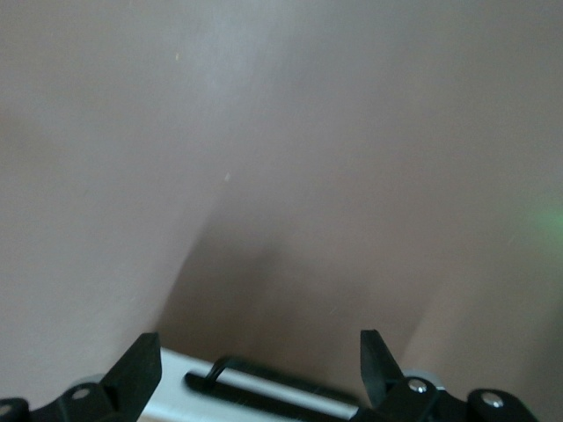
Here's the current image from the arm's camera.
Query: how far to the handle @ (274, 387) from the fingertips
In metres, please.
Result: 0.182
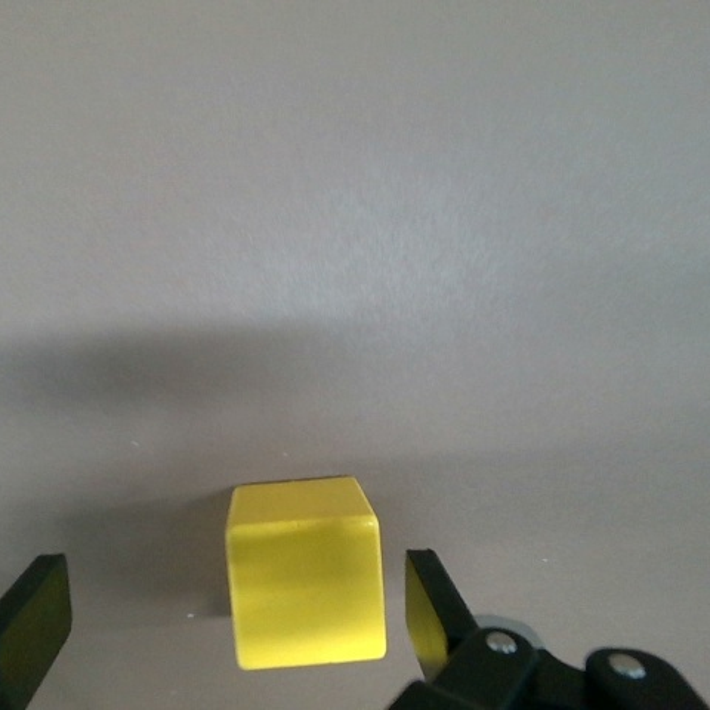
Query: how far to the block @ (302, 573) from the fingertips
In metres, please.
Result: 0.029
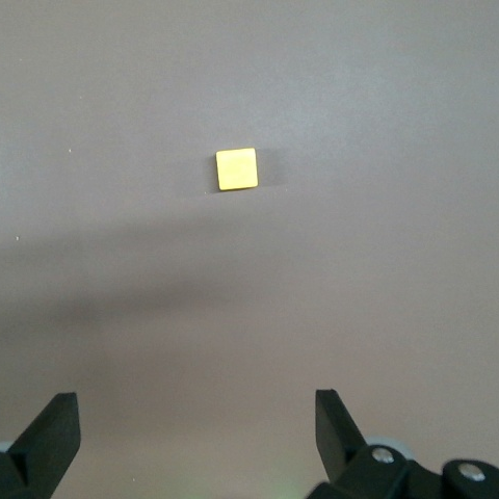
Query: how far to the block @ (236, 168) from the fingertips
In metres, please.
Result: 0.401
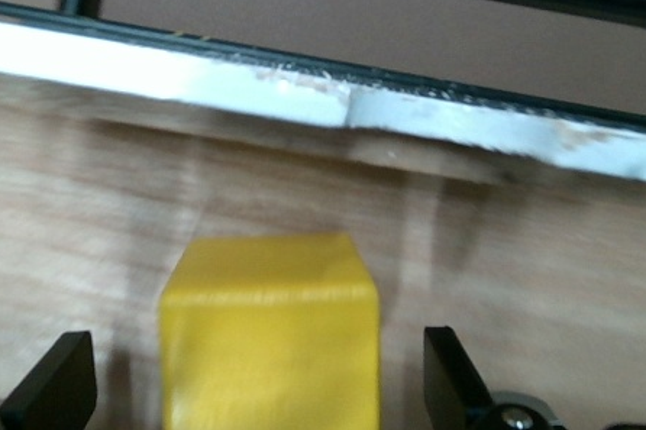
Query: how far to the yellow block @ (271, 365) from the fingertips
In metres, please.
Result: 0.047
